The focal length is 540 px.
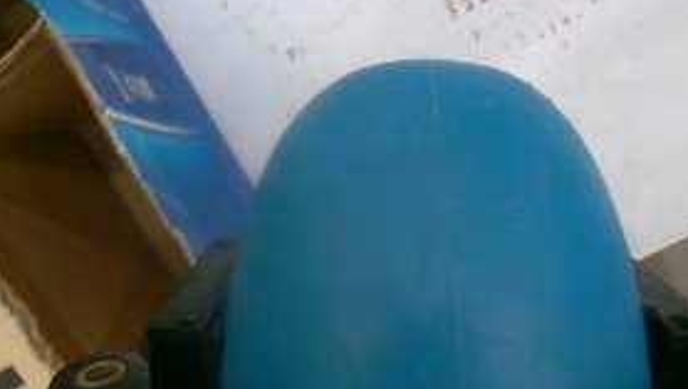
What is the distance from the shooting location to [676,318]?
7.7 centimetres

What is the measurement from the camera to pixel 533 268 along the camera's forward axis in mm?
68

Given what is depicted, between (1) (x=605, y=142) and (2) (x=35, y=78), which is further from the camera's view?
(1) (x=605, y=142)

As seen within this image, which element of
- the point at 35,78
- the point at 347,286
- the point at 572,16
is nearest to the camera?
the point at 347,286

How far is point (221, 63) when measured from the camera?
40.6 centimetres

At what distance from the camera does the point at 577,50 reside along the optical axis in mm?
389

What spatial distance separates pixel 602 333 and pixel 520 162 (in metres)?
0.03

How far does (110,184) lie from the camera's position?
41.8cm

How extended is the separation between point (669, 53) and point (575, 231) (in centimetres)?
38.8

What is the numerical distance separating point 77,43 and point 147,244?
0.19 metres

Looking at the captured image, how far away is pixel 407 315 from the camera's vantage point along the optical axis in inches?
2.58

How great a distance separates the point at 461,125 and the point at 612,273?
3.0 cm

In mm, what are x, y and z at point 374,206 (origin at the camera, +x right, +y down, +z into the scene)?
(4, 2, 73)

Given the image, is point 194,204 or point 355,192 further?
point 194,204

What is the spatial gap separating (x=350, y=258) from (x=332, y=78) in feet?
1.13

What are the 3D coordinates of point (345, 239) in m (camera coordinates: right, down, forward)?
(0.000, 0.006, 0.072)

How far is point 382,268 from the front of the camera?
6.9 cm

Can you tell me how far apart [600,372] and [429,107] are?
0.144 feet

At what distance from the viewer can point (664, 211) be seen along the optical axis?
0.40m

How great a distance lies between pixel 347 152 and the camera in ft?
0.26

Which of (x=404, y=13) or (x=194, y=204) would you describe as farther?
(x=404, y=13)

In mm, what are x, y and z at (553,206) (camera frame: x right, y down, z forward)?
(29, 2, 75)

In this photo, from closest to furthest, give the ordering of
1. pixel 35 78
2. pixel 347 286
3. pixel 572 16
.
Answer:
1. pixel 347 286
2. pixel 35 78
3. pixel 572 16
